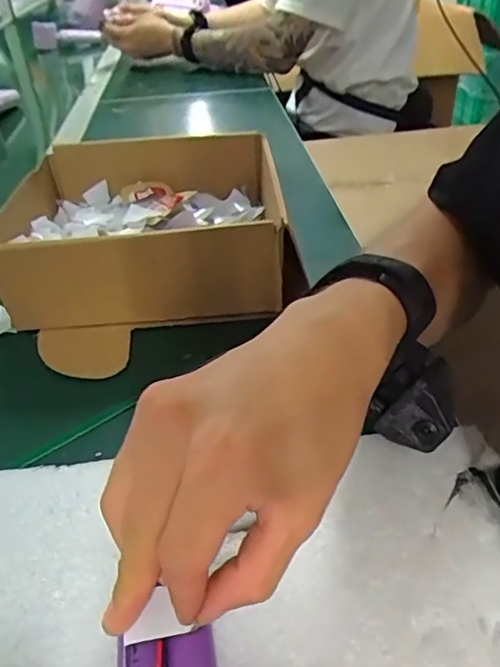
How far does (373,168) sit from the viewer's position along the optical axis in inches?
33.49

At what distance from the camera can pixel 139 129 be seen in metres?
0.993

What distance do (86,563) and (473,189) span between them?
0.282 m

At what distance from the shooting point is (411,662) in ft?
0.664

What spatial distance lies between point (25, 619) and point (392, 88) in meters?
1.183

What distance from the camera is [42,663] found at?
20.8 centimetres

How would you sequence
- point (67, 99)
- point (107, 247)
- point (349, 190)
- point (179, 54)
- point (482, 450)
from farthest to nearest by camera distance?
point (67, 99) > point (179, 54) > point (349, 190) > point (107, 247) > point (482, 450)

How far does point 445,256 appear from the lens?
0.308 metres

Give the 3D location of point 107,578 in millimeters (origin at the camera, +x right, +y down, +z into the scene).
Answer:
(-63, 109, 236)

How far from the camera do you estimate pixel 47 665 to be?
0.207 m

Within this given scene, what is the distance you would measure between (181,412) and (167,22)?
1.132 m

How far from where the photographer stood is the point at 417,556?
0.781 ft

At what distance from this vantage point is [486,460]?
283 millimetres

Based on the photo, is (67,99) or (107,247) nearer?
(107,247)

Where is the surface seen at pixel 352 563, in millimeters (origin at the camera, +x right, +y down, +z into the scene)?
(45, 102, 236)

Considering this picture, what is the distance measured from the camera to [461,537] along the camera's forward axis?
24.4 centimetres

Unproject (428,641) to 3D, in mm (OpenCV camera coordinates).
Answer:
(70, 121, 208)

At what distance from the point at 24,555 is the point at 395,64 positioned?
45.48 inches

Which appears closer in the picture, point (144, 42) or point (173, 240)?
point (173, 240)

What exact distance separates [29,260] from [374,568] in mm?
282

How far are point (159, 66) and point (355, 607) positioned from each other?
1.116 metres

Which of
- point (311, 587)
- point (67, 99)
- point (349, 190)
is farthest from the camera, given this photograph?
point (67, 99)

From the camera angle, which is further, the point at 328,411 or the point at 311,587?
the point at 311,587
